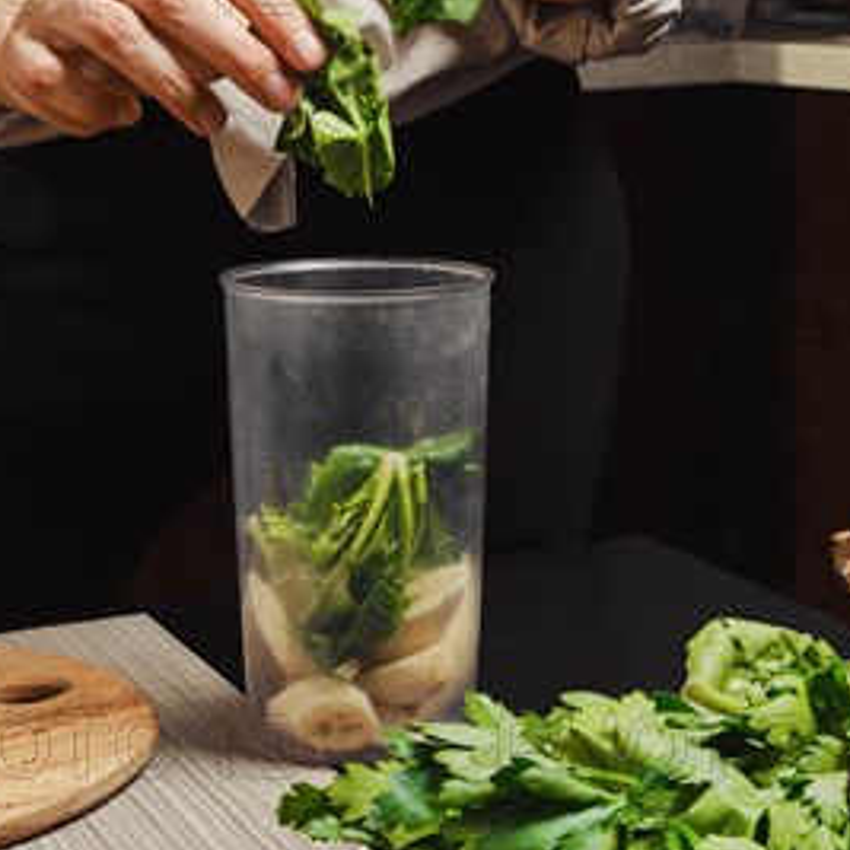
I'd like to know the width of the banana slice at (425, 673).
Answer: 0.1 feet
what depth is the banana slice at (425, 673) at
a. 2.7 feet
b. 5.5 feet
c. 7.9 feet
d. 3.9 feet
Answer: b
